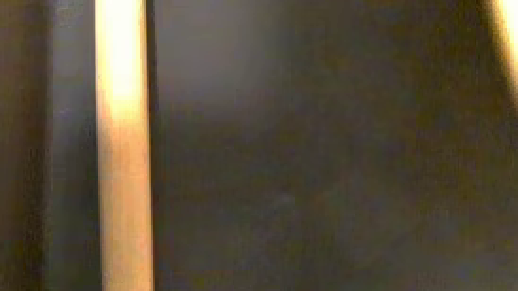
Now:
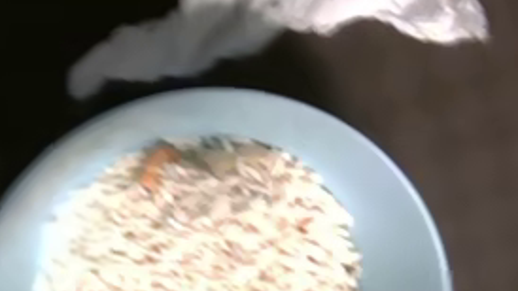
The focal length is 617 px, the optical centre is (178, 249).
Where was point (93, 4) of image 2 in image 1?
out of view
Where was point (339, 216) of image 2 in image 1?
out of view
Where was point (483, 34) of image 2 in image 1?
out of view
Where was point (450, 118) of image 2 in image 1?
out of view
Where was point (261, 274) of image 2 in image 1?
out of view
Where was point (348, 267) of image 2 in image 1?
out of view
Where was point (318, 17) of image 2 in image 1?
out of view
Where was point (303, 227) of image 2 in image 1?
out of view
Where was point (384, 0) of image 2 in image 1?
out of view
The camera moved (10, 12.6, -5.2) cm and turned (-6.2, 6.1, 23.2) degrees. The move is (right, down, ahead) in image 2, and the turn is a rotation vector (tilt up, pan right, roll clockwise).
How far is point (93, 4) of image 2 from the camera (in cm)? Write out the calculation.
In image 1: out of view, so can't triangulate
Depth ~ 17.0 cm
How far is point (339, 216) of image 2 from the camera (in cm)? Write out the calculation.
In image 1: out of view, so can't triangulate
Depth ~ 17.6 cm
